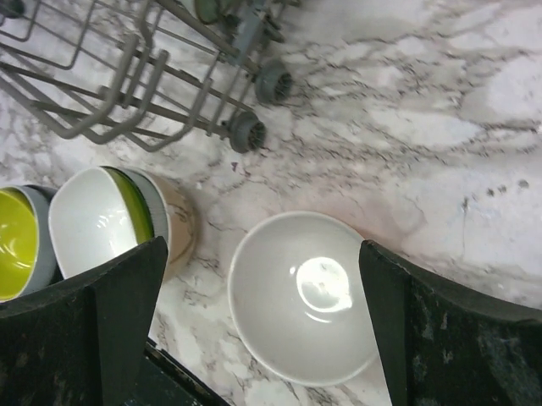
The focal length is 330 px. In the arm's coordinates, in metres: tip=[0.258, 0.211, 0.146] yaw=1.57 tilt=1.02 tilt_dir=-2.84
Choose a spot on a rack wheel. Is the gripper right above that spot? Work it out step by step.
Rack wheel: at (247, 130)
Going straight down, the gripper lands at: (340, 240)
Gap right in the picture ≈ -0.065 m
Gap up in the picture ≈ 0.091 m
Picture right, in the arm's axes = (cos(yaw), sin(yaw)) = (cos(1.57), sin(1.57)) = (0.001, 1.000)
Picture up, in the arm's axes = (-sin(yaw), cos(yaw)) = (-1.000, 0.001)
Move = gap right * picture right + gap up * picture up = -0.065 * (0.001, 1.000) + 0.091 * (-1.000, 0.001) = (-0.091, -0.065) m
Goal = tip + move = (0.258, 0.211) + (-0.091, -0.065) = (0.167, 0.146) m
Length of the move = sqrt((-0.091)^2 + (-0.065)^2) = 0.112 m
Lined up (within 0.02 m)? 0.112 >= 0.02, so no
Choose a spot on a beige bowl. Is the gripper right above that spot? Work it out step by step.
Beige bowl: at (181, 213)
Going straight down, the gripper lands at: (340, 240)
Gap right in the picture ≈ -0.125 m
Gap up in the picture ≈ 0.025 m
Picture right, in the arm's axes = (cos(yaw), sin(yaw)) = (cos(1.57), sin(1.57)) = (0.001, 1.000)
Picture up, in the arm's axes = (-sin(yaw), cos(yaw)) = (-1.000, 0.001)
Move = gap right * picture right + gap up * picture up = -0.125 * (0.001, 1.000) + 0.025 * (-1.000, 0.001) = (-0.025, -0.125) m
Goal = tip + move = (0.258, 0.211) + (-0.025, -0.125) = (0.233, 0.086) m
Length of the move = sqrt((-0.025)^2 + (-0.125)^2) = 0.127 m
Lined up (within 0.02 m)? 0.127 >= 0.02, so no
